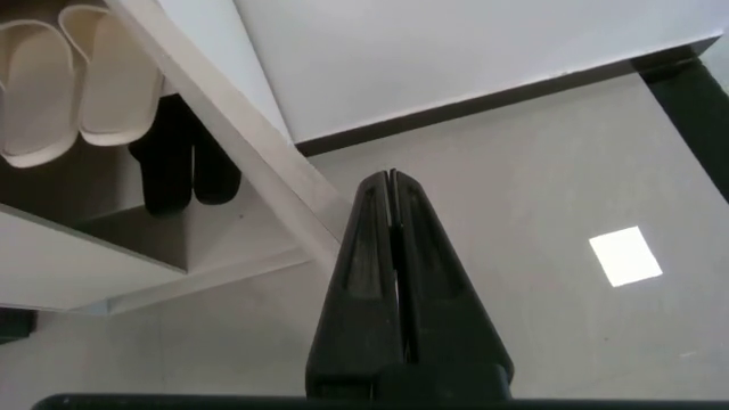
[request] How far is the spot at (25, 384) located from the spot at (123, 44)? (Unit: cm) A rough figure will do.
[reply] About 95 cm apart.
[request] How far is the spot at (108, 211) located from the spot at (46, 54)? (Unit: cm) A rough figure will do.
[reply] About 30 cm apart.
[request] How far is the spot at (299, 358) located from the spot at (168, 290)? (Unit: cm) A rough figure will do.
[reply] About 38 cm apart.
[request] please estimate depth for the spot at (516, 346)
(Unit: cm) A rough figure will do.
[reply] It's 86 cm away.
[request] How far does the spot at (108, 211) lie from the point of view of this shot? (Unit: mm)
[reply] The spot at (108, 211) sits about 630 mm away.
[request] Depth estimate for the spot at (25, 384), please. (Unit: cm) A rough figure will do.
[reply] The depth is 89 cm.
